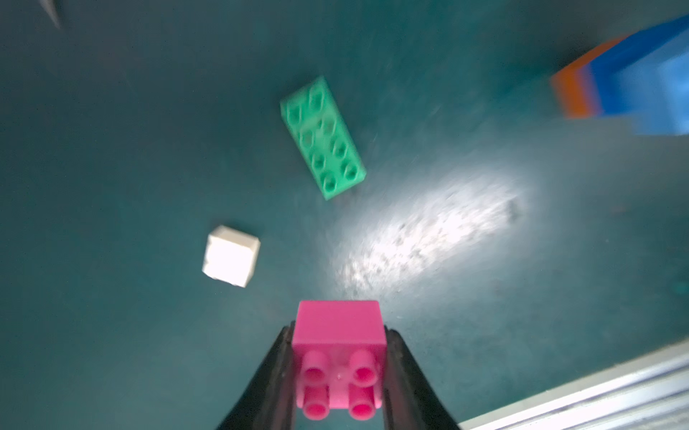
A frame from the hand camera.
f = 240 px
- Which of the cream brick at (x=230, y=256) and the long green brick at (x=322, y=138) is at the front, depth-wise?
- the long green brick
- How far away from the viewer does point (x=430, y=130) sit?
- 172 mm
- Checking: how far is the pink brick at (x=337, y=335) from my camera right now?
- 80 mm
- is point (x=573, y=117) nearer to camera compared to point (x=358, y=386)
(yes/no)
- no
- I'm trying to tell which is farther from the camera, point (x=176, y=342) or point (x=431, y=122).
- point (x=176, y=342)
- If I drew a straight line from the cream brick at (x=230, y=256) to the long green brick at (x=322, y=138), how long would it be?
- 110 mm
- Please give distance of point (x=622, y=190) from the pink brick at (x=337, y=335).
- 238 mm
